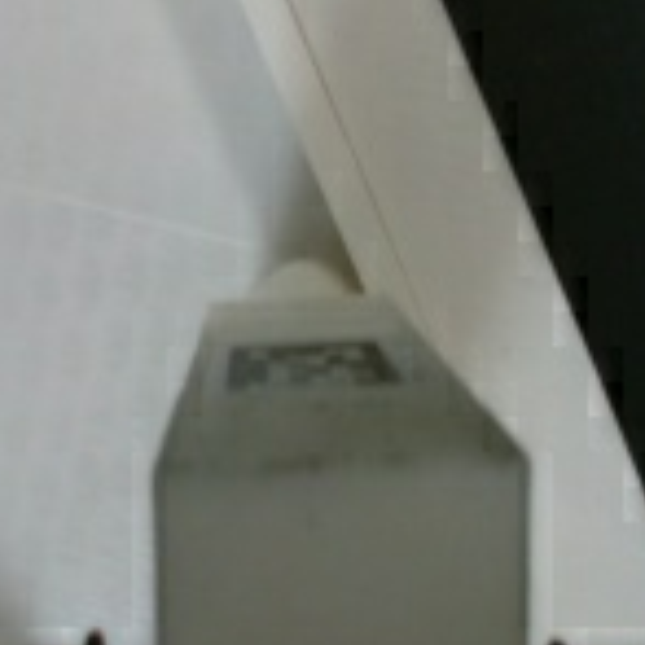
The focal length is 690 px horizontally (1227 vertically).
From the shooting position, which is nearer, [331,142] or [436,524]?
[436,524]

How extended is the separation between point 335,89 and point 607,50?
0.200 feet

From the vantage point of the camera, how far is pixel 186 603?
0.062 m

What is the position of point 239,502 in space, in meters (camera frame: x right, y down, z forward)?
(-0.007, 0.009, 0.061)

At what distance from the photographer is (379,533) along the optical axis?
0.202ft

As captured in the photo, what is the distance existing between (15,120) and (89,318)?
3.0 centimetres

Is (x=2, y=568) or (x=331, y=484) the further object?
(x=2, y=568)

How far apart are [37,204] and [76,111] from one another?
0.015 meters

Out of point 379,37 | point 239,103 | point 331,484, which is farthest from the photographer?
point 239,103

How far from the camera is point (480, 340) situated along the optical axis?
4.87 inches

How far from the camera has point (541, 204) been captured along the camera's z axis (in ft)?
0.491

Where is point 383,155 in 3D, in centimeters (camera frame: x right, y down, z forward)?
(1.1, -1.6, 12.3)

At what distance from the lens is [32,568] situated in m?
0.160

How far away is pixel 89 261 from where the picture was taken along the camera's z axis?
0.506 feet

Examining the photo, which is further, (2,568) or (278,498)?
(2,568)

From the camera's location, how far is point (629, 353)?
0.493 feet

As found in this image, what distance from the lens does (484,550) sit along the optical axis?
0.201 feet

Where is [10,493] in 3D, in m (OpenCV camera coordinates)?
(-0.073, 0.023, 0.159)

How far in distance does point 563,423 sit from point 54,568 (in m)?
0.113

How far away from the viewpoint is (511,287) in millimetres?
123

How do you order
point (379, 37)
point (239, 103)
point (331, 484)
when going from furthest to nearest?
1. point (239, 103)
2. point (379, 37)
3. point (331, 484)

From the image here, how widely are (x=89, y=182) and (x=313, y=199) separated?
5.0 centimetres

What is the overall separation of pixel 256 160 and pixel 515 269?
57mm
